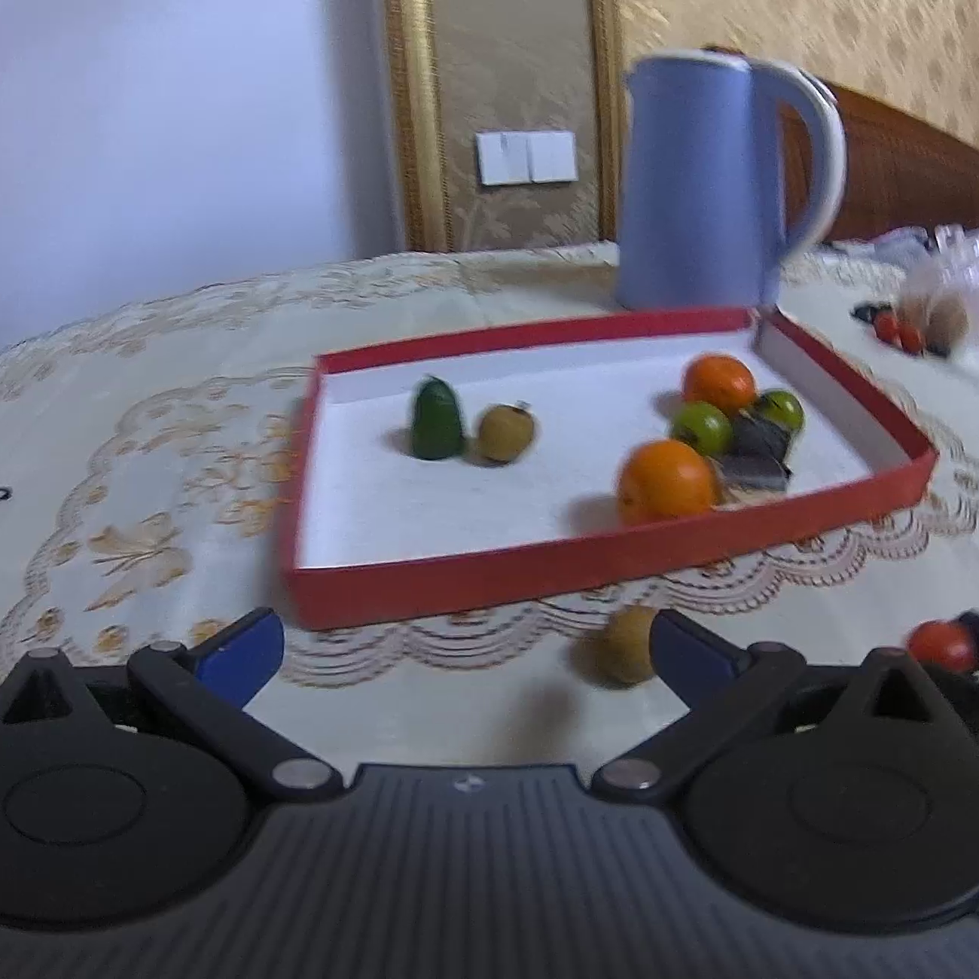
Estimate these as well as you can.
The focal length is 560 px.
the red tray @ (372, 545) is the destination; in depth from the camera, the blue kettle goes closer
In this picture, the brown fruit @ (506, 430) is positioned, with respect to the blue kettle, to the left.
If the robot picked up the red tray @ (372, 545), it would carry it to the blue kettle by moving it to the right in the frame.
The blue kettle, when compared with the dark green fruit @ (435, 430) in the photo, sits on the right.
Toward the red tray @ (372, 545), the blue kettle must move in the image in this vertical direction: down.
